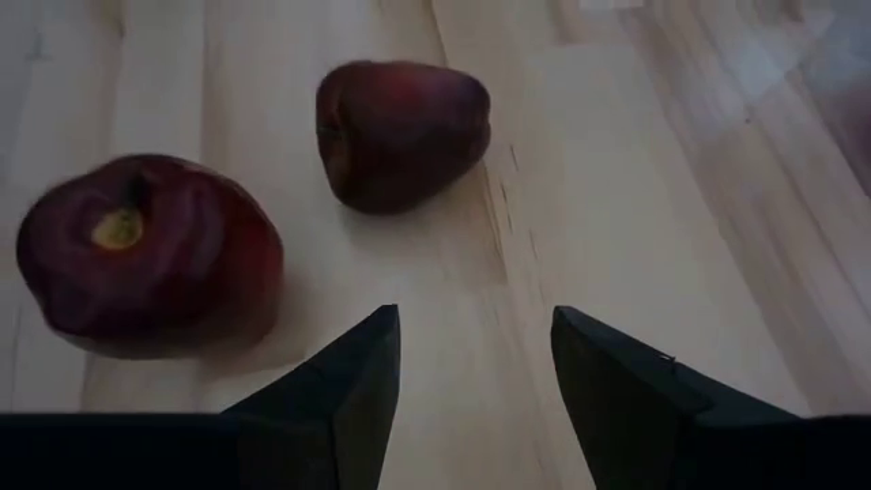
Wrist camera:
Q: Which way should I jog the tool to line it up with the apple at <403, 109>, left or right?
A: left
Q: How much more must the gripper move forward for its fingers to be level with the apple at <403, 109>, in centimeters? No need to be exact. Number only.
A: 8
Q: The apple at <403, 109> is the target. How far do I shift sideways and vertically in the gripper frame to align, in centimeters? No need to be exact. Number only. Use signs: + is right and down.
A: [-2, -5]
